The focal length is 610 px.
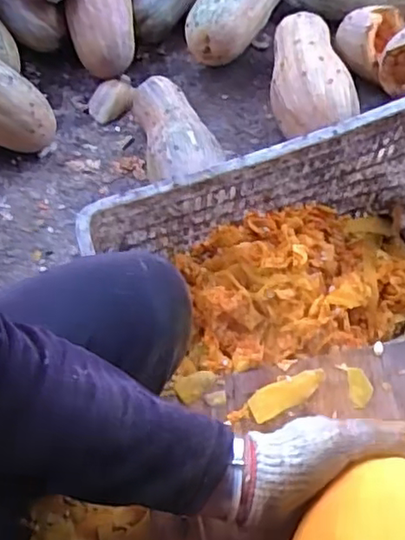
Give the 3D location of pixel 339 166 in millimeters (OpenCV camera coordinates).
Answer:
(186, -140, 852)

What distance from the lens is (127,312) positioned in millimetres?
465

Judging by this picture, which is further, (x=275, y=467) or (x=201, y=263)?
(x=201, y=263)

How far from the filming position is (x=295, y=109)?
97.8 cm

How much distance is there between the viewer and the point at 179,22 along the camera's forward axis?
1.129 m

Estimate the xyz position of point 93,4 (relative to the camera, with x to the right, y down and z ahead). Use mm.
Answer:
(-184, -442, 1033)

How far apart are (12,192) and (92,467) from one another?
0.735 metres

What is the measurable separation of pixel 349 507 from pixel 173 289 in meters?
0.205

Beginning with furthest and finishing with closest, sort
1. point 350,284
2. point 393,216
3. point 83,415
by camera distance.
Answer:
1. point 393,216
2. point 350,284
3. point 83,415

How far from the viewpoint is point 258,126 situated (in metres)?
1.105

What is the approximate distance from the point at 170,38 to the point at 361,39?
0.336 m

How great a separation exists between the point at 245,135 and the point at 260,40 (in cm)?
20.1

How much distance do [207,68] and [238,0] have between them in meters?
0.129

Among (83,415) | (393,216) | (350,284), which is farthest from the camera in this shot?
(393,216)

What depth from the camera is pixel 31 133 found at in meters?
0.990

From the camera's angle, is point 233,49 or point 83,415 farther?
point 233,49

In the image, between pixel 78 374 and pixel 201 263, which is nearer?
pixel 78 374

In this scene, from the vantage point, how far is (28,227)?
3.272 ft

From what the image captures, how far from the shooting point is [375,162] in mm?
876

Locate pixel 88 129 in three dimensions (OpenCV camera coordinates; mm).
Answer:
(-203, -248, 1082)

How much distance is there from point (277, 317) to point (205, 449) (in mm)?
459

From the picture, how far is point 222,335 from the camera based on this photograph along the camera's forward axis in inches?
33.28

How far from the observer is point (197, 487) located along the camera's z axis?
39.5 centimetres
